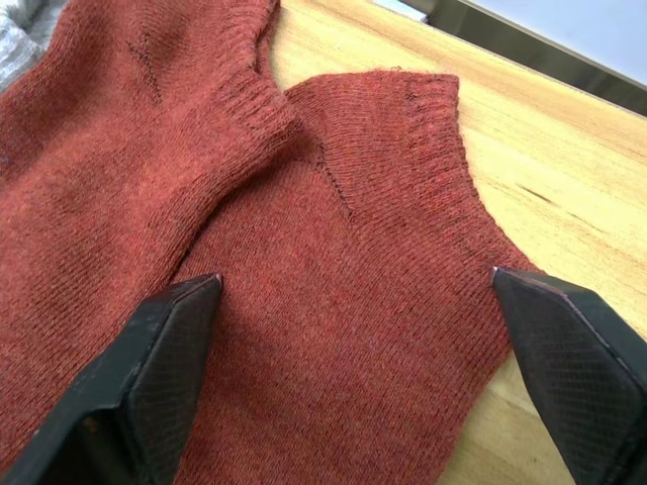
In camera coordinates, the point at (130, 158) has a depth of 117 mm.
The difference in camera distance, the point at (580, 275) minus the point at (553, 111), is -22 mm.
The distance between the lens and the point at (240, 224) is 112 mm.
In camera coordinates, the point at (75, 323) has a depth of 91 mm.
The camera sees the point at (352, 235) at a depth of 107 mm.
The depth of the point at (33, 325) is 90 mm.
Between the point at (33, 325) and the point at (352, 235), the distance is 79 mm.
